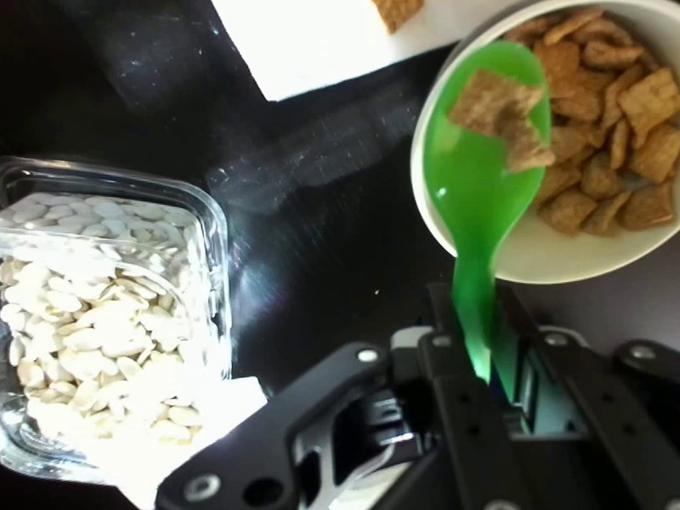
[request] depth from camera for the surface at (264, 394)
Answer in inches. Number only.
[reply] 15.1
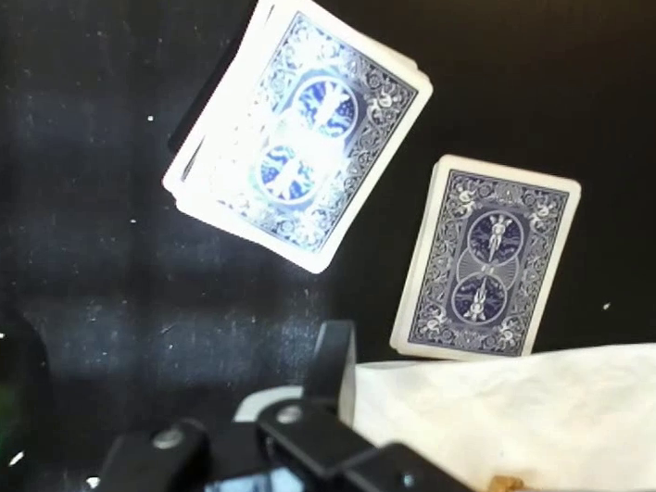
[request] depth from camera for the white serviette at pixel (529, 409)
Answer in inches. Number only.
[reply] 12.5
